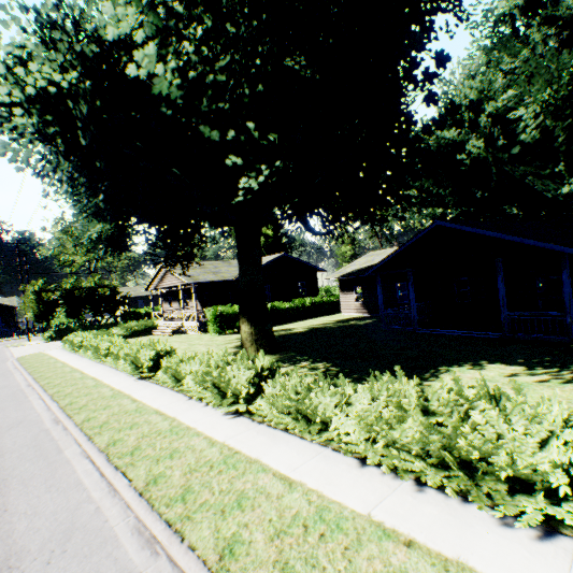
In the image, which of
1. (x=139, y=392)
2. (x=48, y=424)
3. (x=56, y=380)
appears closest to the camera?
(x=48, y=424)

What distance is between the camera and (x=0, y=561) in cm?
518

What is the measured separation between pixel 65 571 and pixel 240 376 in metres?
5.51

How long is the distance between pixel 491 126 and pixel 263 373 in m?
30.5

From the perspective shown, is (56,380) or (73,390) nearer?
(73,390)

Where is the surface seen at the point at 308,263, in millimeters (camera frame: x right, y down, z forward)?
(2531, -2489, 38172)

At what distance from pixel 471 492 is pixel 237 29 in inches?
404

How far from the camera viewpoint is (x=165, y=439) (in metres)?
8.46

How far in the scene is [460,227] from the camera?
15611 millimetres

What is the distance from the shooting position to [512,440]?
4.57 m

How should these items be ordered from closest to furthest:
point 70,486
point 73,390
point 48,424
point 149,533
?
point 149,533, point 70,486, point 48,424, point 73,390

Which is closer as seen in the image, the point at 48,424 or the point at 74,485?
the point at 74,485

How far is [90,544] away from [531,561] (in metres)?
5.87

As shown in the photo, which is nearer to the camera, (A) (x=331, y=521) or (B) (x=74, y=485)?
(A) (x=331, y=521)

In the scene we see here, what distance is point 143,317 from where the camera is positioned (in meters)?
48.4

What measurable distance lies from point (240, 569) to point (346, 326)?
827 inches

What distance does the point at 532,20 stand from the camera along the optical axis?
85.8 feet

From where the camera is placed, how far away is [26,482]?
7.50m

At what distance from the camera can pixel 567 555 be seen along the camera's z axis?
12.0 feet

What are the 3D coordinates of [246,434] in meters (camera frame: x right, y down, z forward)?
(-0.89, 3.46, 8.08)

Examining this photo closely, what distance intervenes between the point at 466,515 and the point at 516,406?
64.0 inches

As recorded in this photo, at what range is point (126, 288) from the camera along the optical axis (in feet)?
257

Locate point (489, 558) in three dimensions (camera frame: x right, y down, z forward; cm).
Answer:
(234, 313, 380)
